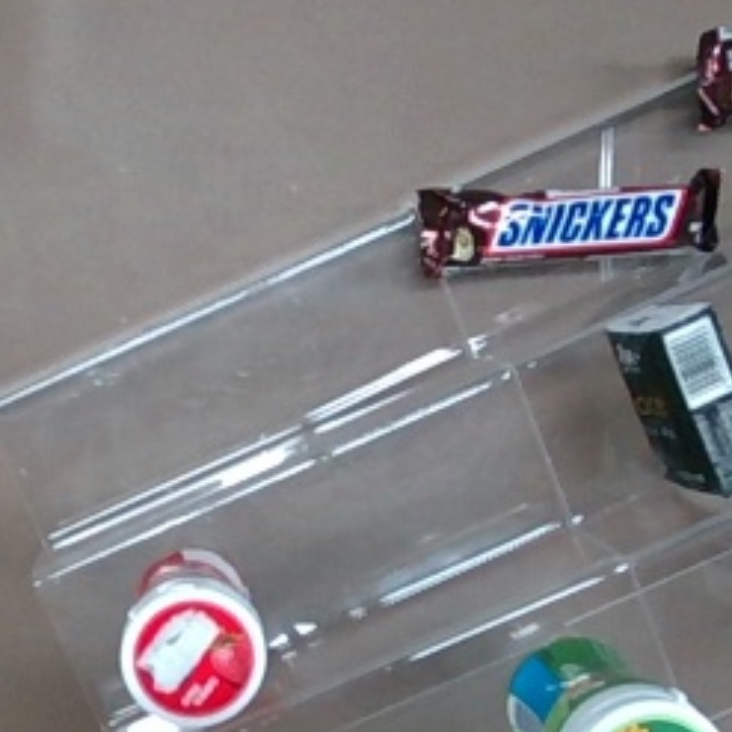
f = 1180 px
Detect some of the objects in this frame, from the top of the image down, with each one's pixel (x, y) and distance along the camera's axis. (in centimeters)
Snickers chocolate bar: [460, 229], 52.0 cm
white bottle with red lid: [194, 647], 40.1 cm

